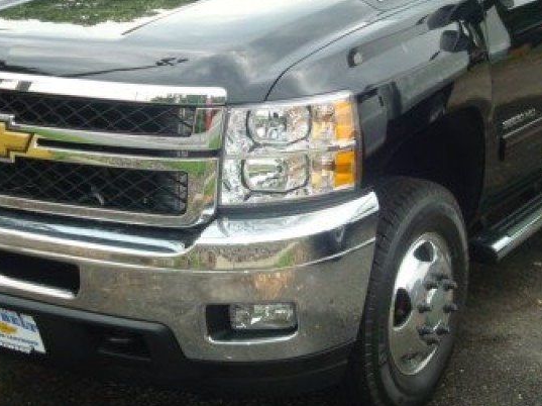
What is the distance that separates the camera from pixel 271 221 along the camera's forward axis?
9.96ft

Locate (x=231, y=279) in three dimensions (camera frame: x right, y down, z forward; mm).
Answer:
(-105, 203, 2981)

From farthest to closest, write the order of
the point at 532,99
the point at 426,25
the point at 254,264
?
the point at 532,99 > the point at 426,25 > the point at 254,264

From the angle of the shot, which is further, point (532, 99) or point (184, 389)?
point (532, 99)

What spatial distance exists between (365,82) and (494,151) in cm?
104

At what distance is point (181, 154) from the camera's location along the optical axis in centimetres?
300

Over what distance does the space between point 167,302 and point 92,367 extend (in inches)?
16.0

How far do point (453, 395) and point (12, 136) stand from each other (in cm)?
181

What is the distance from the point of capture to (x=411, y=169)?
3897 mm

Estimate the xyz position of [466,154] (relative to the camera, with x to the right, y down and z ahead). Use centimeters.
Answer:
(72, -18, 403)

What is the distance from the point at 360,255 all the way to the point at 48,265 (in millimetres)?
891

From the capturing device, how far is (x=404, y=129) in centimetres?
341

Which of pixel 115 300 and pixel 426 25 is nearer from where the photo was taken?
pixel 115 300

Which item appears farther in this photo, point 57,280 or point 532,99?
point 532,99

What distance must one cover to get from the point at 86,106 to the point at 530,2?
2041 mm

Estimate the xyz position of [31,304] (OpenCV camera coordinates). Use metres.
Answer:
(-0.68, 0.29, 3.18)

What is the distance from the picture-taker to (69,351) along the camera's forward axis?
3246 millimetres

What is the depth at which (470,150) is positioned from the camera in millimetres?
4030

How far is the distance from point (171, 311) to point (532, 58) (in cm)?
200

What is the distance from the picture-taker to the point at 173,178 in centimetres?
304

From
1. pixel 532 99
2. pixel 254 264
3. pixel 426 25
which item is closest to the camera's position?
pixel 254 264

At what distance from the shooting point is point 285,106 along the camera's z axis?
3.03 metres

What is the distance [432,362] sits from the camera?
12.3 ft
